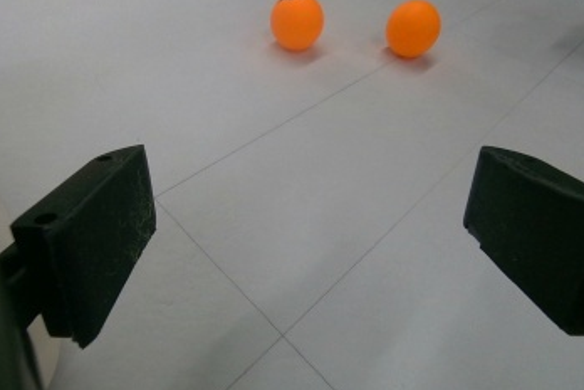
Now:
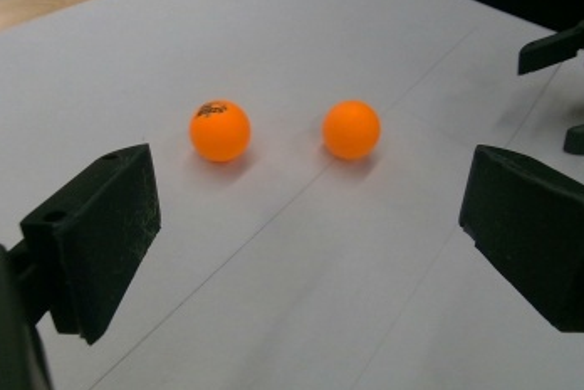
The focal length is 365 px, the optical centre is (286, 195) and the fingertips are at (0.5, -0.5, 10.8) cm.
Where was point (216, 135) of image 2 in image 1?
[293, 21]
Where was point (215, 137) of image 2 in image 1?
[292, 23]
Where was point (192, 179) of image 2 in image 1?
[267, 64]
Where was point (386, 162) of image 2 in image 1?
[442, 65]
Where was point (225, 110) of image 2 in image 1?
out of view
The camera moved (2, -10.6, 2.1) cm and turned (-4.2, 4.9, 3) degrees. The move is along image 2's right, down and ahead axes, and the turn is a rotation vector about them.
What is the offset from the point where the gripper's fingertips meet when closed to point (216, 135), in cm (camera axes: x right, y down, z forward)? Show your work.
Match in image 1: (293, 21)
Lens distortion: small
Without the rotation = (293, 21) rotated by (4.2, -4.9, -3) degrees = (251, -13)
Parallax in y = -13 - 135 = -148 px
Pixels from centre = -13 - 195 = -208 px
Depth = (focal length * move down - pixels from centre * move ahead) / parallax = (365 * (-10.6) - (-208) * 2.1) / (-148) = (-3869 - (-436.8)) / (-148) = -3432.2 / (-148) = 23.2 cm
Right of the camera = (x - centre x) * depth / focal length = (216 - 286) * 23.2 / 365 = -4.4 cm
Down from the camera = (y - centre y) * depth / focal length = (135 - 195) * 23.2 / 365 = -3.8 cm
Offset = (right, down, depth) - fingertips = (-4.4, -3.8, 23.2) - (0.5, -0.5, 10.8) = (-4.9, -3.3, 12.4) cm
Between the fingers? no
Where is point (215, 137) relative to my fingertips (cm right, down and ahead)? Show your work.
Match in image 1: (292, 23)
Lens distortion: small
Without the rotation = (292, 23) rotated by (4.2, -4.9, -3) degrees = (250, -11)
Parallax in y = -11 - 137 = -148 px
Pixels from centre = -11 - 195 = -206 px
Depth = (focal length * move down - pixels from centre * move ahead) / parallax = (365 * (-10.6) - (-206) * 2.1) / (-148) = (-3869 - (-432.6)) / (-148) = -3436.4 / (-148) = 23.2 cm
Right of the camera = (x - centre x) * depth / focal length = (215 - 286) * 23.2 / 365 = -4.5 cm
Down from the camera = (y - centre y) * depth / focal length = (137 - 195) * 23.2 / 365 = -3.7 cm
Offset = (right, down, depth) - fingertips = (-4.5, -3.7, 23.2) - (0.5, -0.5, 10.8) = (-5.0, -3.2, 12.4) cm
Between the fingers? no
